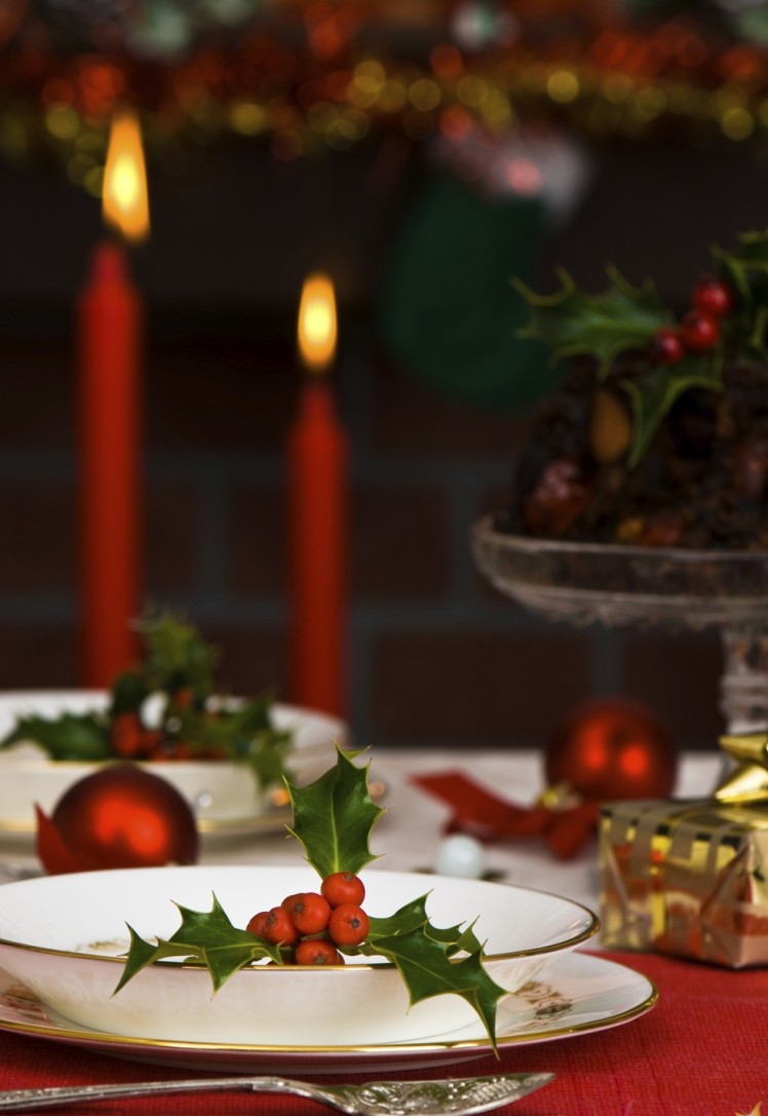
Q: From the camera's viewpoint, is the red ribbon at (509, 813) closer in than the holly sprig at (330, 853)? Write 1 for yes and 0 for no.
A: 0
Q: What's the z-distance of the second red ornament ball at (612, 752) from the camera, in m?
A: approximately 1.179 metres
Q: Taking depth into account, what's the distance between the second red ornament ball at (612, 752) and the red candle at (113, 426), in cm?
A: approximately 30.3 centimetres
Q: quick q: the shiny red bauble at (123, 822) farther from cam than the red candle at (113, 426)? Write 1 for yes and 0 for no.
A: 0
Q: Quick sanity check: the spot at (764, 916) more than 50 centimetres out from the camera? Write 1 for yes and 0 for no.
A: 1
